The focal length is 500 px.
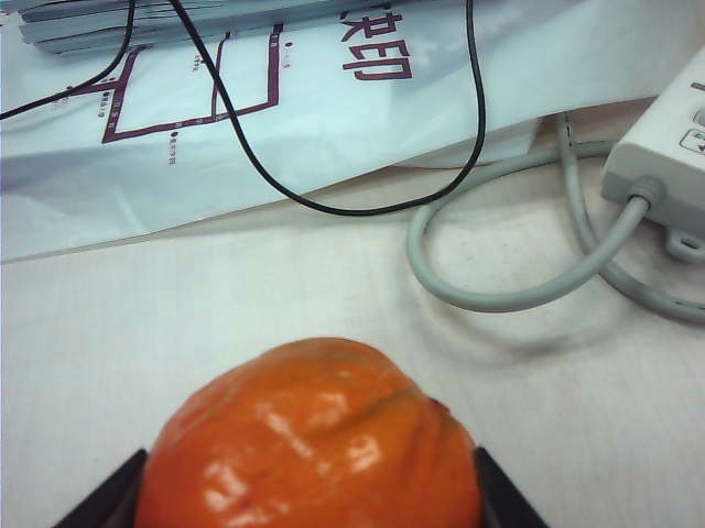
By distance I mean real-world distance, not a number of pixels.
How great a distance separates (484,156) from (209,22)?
18.7 cm

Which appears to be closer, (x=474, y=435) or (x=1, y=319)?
(x=474, y=435)

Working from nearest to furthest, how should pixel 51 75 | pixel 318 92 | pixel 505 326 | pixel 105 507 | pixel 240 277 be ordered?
pixel 105 507 → pixel 505 326 → pixel 240 277 → pixel 318 92 → pixel 51 75

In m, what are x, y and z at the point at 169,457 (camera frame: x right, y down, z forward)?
(-0.032, 0.033, 0.085)

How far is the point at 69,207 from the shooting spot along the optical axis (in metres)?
0.261

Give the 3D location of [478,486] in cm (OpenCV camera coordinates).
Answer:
(2.2, 4.1, 9.1)

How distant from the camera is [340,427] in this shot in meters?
0.084

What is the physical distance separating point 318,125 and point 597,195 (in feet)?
0.428

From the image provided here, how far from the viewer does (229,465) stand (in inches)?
3.11

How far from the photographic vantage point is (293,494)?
0.248 ft

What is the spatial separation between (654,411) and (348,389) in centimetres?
12.6

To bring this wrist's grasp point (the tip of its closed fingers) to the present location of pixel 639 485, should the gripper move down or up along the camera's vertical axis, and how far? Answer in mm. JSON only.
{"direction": "down", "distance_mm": 31}

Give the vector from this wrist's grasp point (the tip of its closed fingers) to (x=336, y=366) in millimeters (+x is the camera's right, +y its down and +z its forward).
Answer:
(5, -17, 2)

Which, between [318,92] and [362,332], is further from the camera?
[318,92]

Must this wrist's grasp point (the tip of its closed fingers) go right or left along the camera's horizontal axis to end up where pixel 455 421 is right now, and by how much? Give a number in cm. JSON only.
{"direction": "right", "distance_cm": 2.8}

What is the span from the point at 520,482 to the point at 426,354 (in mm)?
53

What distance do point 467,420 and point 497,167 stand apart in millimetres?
123

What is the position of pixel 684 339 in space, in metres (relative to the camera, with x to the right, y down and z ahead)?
(0.116, 0.027, 0.179)

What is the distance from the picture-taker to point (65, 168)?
264mm

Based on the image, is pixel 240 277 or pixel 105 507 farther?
pixel 240 277

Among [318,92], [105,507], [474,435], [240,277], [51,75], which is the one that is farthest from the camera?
[51,75]

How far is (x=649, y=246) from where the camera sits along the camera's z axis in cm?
20.3

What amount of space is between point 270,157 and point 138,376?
0.113 metres

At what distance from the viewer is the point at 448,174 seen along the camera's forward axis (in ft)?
0.789

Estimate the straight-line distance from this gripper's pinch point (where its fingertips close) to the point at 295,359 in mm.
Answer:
19

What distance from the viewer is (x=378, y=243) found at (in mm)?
226

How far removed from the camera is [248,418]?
0.085 m
